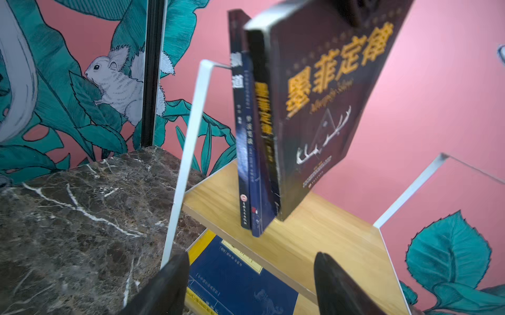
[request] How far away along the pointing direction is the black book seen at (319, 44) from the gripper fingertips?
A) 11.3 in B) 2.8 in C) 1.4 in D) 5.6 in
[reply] B) 2.8 in
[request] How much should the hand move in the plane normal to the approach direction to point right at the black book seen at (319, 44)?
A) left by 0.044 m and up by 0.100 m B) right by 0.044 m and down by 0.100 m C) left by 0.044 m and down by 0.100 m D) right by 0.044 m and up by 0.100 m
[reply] D) right by 0.044 m and up by 0.100 m
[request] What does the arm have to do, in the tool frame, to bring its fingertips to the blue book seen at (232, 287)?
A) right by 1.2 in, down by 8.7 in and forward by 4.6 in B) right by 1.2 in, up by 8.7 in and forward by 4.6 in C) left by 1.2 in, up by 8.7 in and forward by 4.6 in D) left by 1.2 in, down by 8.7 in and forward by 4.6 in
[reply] D) left by 1.2 in, down by 8.7 in and forward by 4.6 in
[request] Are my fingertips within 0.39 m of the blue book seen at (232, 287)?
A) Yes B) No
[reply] A) Yes
